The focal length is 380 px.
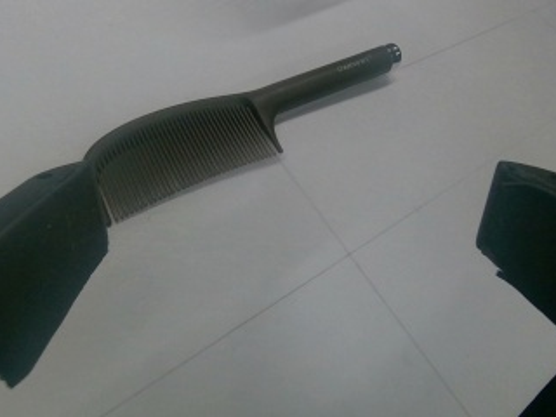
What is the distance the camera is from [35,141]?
20.1 centimetres

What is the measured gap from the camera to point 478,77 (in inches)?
11.56

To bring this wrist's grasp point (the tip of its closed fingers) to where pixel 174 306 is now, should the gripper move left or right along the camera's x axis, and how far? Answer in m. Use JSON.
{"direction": "left", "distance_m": 0.051}

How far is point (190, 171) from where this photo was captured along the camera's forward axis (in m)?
0.208

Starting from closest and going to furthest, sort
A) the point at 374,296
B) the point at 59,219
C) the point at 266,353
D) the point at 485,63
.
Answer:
the point at 59,219 < the point at 266,353 < the point at 374,296 < the point at 485,63

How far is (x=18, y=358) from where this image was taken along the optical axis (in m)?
0.061

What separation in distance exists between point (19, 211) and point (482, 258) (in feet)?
0.755

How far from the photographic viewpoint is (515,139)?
0.887 feet

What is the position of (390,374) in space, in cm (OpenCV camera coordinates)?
(5.4, 8.0, 18.3)

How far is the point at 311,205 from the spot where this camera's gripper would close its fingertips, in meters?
0.110

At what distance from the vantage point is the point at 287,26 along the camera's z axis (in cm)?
27.9

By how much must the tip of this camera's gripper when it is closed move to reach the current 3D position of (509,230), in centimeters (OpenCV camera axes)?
(4.8, 0.9, -2.6)

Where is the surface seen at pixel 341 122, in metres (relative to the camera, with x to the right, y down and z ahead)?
(0.041, -0.056, 0.247)

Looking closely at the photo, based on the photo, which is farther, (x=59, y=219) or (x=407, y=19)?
(x=407, y=19)

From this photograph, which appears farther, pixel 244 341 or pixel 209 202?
pixel 209 202

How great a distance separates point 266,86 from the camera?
250 millimetres

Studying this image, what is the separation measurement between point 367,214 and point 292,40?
142 millimetres

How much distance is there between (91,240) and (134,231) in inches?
4.48

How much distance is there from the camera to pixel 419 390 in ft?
0.599

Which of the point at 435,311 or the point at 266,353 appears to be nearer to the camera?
the point at 266,353

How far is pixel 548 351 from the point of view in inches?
8.05

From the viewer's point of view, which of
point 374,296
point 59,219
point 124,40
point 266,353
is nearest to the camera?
point 59,219

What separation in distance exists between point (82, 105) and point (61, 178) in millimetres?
168

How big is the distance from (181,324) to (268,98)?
0.453 ft

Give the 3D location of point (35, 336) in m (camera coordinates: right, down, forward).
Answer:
(-0.043, 0.023, 0.065)

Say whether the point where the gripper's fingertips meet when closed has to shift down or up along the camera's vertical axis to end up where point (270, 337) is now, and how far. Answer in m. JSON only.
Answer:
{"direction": "down", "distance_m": 0.066}

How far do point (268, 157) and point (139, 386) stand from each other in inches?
5.35
